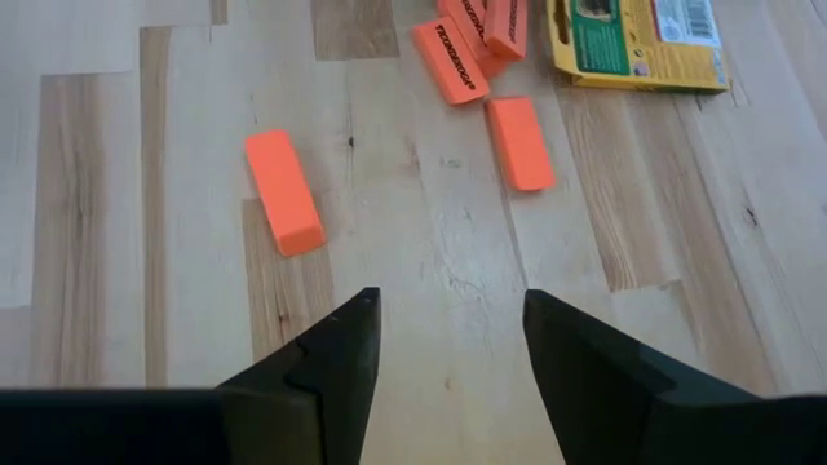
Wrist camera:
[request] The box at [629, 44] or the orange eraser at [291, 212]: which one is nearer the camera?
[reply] orange eraser
